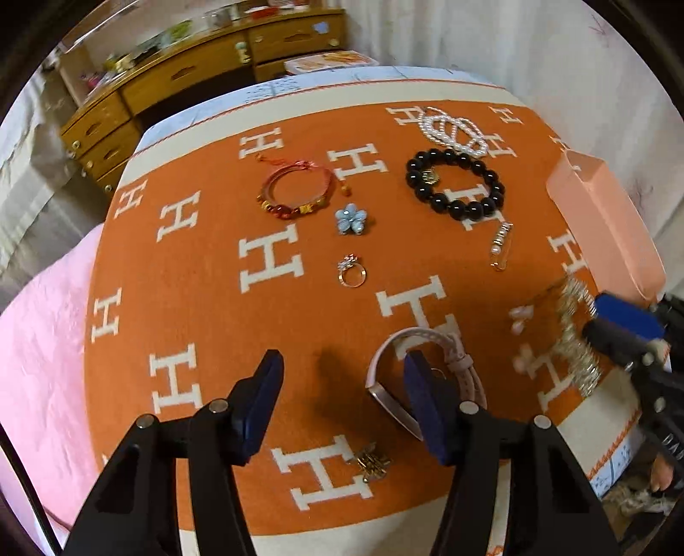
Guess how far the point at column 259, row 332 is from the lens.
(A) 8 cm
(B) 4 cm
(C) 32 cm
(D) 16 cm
D
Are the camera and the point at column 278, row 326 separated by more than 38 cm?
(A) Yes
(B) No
B
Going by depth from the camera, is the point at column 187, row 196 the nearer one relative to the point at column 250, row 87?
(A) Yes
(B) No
A
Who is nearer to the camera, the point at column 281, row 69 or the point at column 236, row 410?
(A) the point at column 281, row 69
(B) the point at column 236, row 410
B
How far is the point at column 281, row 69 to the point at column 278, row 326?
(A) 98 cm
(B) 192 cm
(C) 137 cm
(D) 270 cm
A
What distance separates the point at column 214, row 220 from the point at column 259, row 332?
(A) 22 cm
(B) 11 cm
B
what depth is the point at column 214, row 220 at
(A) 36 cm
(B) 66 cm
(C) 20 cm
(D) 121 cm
C
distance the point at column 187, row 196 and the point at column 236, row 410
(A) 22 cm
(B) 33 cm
A
